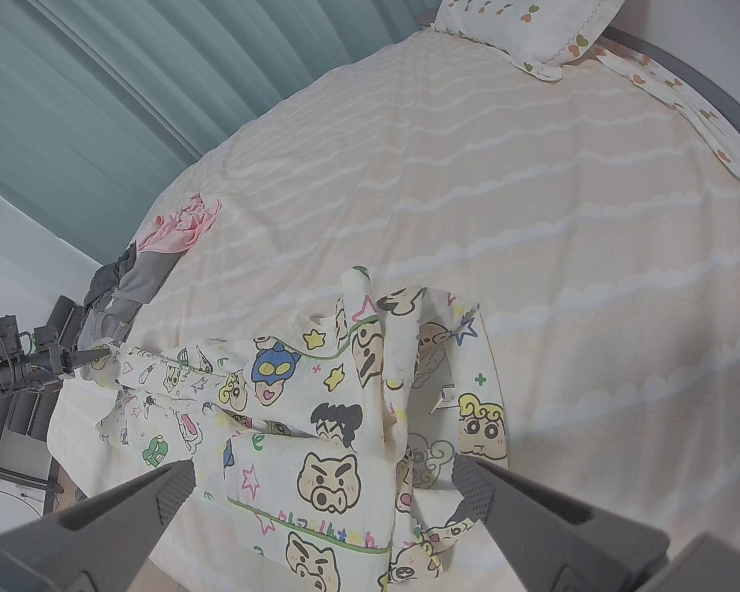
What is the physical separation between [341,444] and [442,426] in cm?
7.2

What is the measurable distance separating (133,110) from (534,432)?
192.5 centimetres

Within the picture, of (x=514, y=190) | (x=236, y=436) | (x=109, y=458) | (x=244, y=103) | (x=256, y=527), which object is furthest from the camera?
(x=244, y=103)

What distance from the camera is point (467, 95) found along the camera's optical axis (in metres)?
0.400

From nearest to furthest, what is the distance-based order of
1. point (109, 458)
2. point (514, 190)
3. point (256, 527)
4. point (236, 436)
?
point (256, 527)
point (236, 436)
point (514, 190)
point (109, 458)

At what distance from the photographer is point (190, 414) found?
251 mm

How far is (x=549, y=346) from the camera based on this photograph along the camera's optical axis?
180 mm

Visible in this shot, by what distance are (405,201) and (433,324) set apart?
0.550 feet

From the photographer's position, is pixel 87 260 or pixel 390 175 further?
pixel 87 260

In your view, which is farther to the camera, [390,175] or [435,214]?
[390,175]

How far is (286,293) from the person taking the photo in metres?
0.315

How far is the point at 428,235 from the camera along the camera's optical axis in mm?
275

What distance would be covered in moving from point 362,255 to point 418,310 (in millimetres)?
138

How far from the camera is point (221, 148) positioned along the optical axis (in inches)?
41.50

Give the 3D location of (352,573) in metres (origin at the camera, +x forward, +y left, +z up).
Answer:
(0.116, 0.002, -0.163)

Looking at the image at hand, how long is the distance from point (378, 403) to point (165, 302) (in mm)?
526

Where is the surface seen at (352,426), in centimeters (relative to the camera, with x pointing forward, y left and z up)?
(15.6, 0.9, -7.9)

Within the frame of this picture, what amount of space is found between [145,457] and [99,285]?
72.3cm

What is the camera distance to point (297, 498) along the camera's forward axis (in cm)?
15.5

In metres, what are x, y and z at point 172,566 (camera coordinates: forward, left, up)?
(0.166, 0.208, -0.303)

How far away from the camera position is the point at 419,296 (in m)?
0.180

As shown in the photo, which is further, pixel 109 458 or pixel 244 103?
pixel 244 103

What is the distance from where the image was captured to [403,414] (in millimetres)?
147
